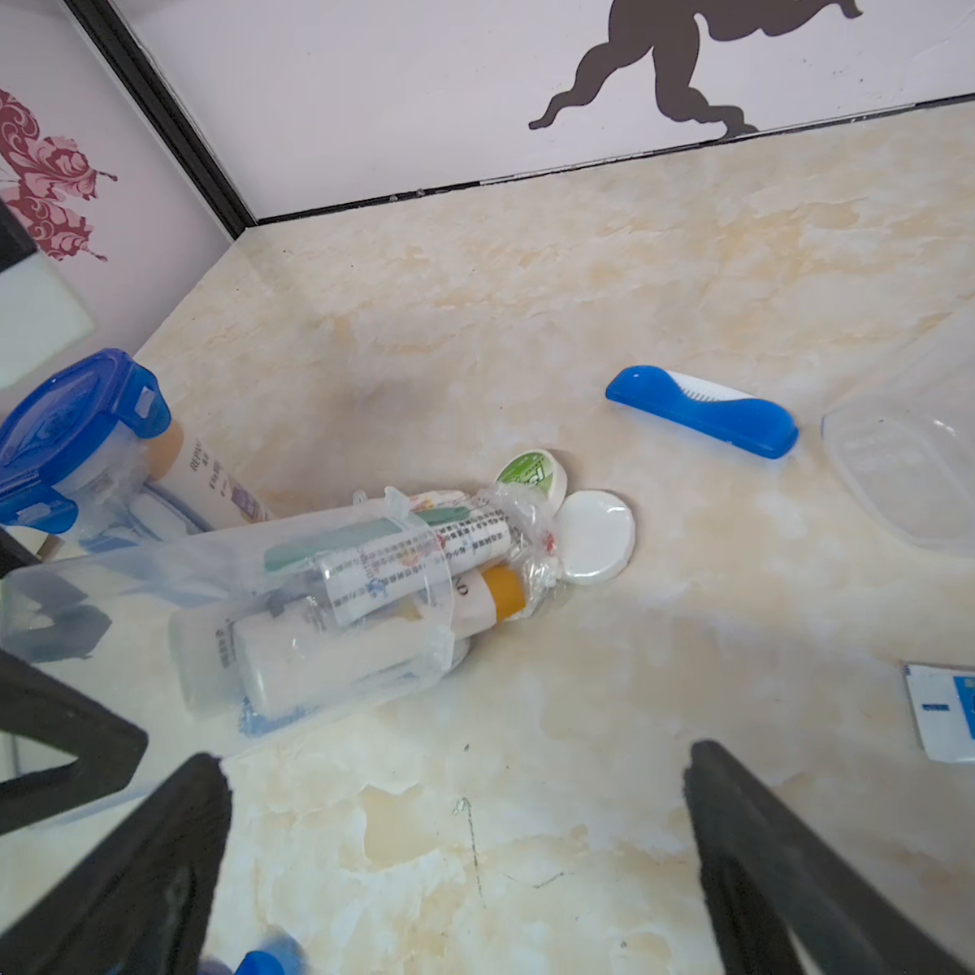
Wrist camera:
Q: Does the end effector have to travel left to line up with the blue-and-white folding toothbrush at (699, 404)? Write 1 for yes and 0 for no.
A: 0
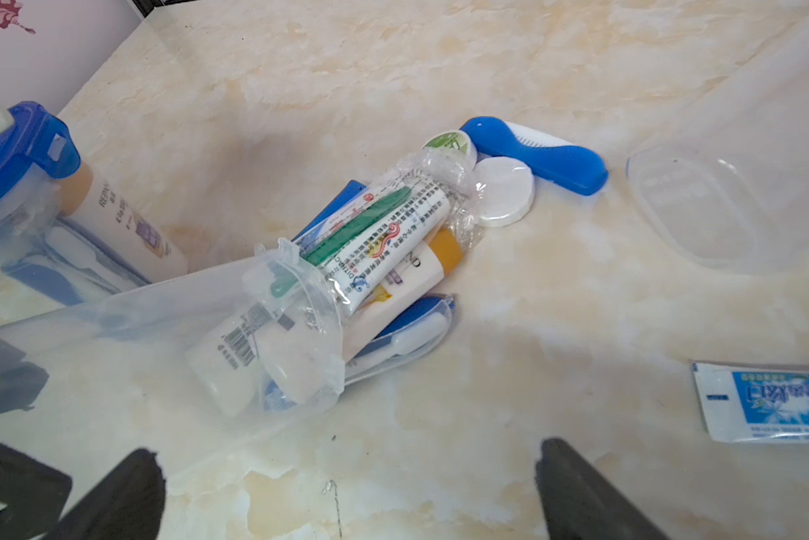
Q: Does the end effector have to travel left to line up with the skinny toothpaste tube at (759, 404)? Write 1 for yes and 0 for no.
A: 0
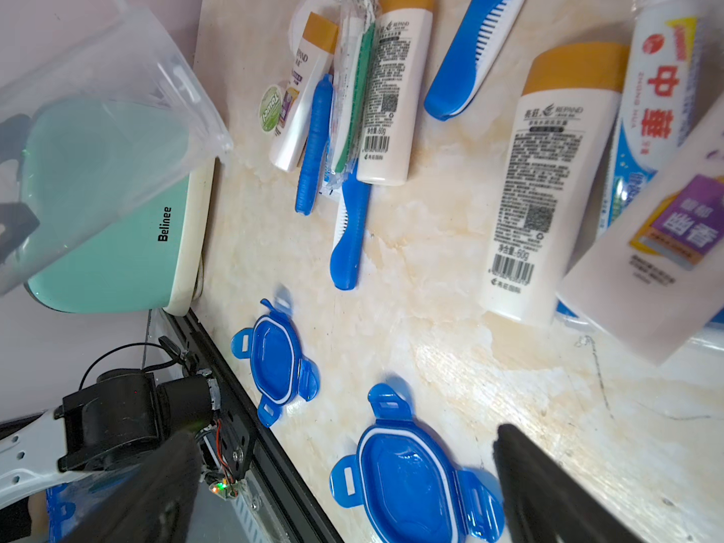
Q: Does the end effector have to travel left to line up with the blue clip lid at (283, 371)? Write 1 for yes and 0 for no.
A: 1
